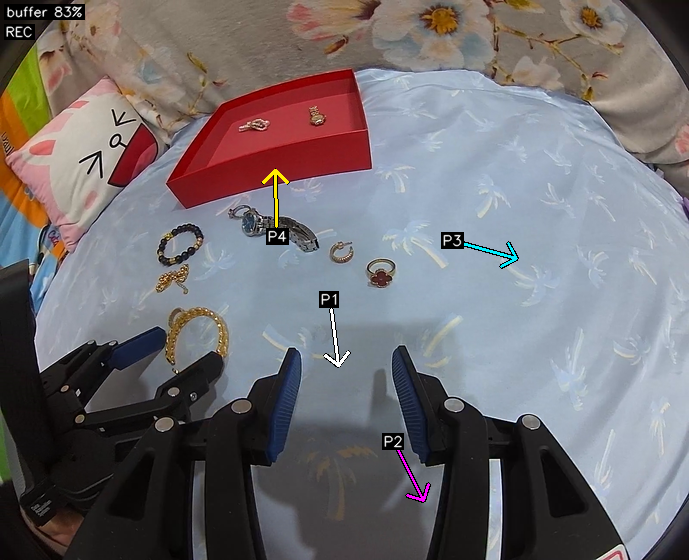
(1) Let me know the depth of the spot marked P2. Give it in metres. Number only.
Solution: 0.104
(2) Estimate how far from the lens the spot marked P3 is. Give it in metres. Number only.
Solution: 0.176
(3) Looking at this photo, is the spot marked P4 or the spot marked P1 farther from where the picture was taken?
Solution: spot marked P4
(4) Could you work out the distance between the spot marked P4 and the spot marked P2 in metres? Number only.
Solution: 0.305
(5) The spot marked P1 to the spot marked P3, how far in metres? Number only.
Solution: 0.155
